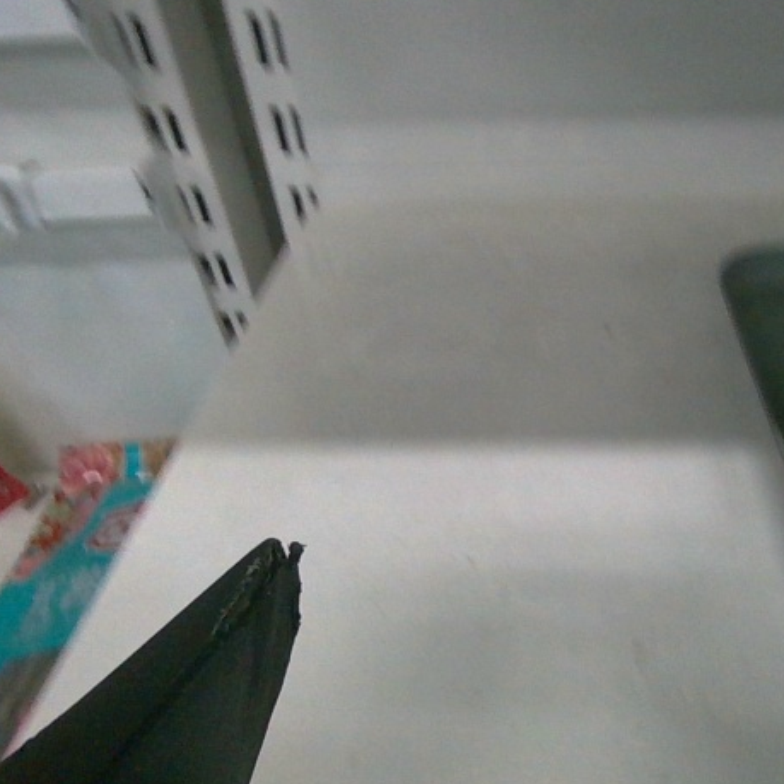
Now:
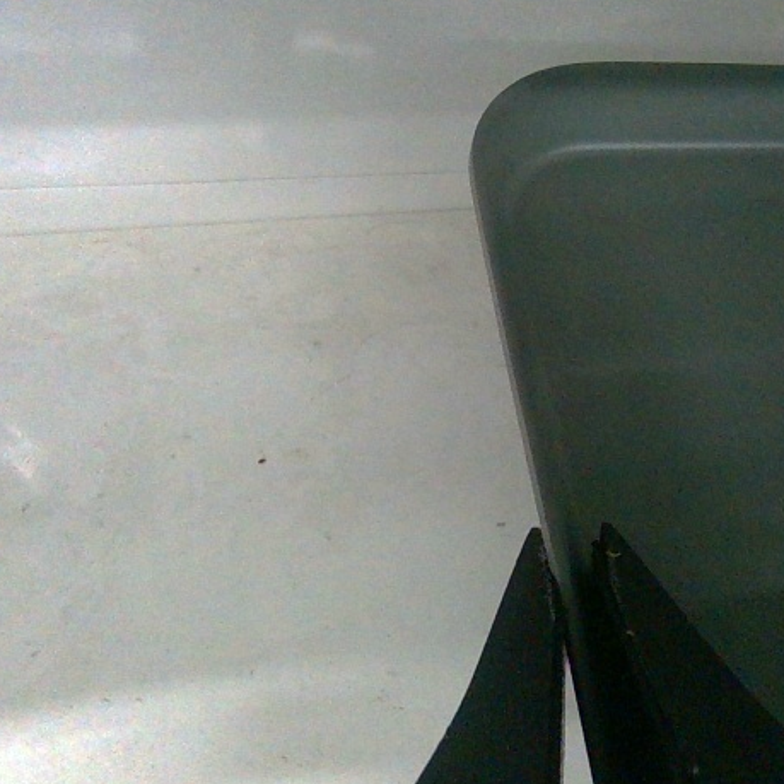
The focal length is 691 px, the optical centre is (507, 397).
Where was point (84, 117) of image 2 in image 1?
[485, 116]
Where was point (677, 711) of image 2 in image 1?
on the gripper
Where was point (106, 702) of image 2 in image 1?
[519, 441]
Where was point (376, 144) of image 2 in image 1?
[679, 143]
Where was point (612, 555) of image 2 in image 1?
on the gripper
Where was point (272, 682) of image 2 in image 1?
[629, 445]
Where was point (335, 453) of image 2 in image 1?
[658, 329]
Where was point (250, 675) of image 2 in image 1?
[613, 439]
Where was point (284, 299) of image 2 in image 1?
[608, 243]
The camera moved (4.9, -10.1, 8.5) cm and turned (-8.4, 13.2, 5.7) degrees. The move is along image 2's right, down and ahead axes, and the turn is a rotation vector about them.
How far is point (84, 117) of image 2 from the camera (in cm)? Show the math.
Same point in image 1: (485, 116)
Lens distortion: small
With the camera's turn undone = (485, 116) rotated by (8.4, -13.2, -5.7) degrees = (276, -13)
Parallax in x = 276 - 84 = 192 px
Pixels from centre = 276 - 507 = -231 px
Depth = (focal length * move right - pixels from centre * move ahead) / parallax = (691 * 4.9 - (-231) * 8.5) / 192 = (3385.9 - (-1963.5)) / 192 = 5349.4 / 192 = 27.9 cm
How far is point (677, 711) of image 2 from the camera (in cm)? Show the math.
Same point in image 1: it moves with the camera, so can't triangulate
Depth: about 6.7 cm
